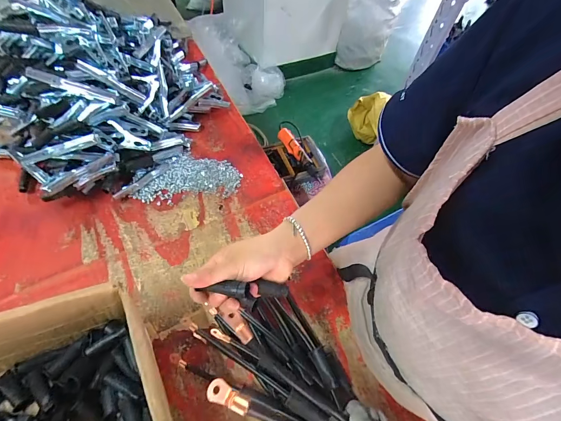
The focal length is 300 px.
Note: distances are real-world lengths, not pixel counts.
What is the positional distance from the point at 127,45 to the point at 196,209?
0.479 m

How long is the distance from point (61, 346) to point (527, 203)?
0.591 m

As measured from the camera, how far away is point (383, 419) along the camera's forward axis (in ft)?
1.104

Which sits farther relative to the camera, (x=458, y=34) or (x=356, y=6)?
(x=356, y=6)

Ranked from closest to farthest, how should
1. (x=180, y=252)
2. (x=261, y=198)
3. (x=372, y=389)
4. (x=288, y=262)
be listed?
(x=288, y=262) < (x=372, y=389) < (x=180, y=252) < (x=261, y=198)

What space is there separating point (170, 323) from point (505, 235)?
0.518 m

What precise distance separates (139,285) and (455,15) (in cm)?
136.4

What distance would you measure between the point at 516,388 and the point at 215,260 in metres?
0.285

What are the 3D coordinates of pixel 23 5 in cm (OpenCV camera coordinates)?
(-49.5, -39.4, 58.6)

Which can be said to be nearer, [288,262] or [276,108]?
[288,262]

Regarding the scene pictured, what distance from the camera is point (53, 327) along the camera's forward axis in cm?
41.4

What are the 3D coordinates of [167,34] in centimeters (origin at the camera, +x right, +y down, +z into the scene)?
(-35.8, -56.0, 96.9)

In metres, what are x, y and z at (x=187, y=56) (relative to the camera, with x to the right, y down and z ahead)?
(-0.298, -0.496, 0.979)

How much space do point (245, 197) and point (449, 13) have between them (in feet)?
3.514

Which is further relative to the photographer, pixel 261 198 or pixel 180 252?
pixel 261 198

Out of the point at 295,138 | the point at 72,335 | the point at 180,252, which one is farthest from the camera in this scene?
the point at 295,138

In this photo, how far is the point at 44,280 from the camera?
57.1 cm

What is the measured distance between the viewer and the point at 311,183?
3.738 feet

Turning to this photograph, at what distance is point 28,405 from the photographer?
0.419 m

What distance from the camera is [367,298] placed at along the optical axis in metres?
0.435

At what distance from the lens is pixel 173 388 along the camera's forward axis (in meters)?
0.491

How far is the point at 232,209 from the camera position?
0.683 m

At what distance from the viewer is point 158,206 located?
0.666m
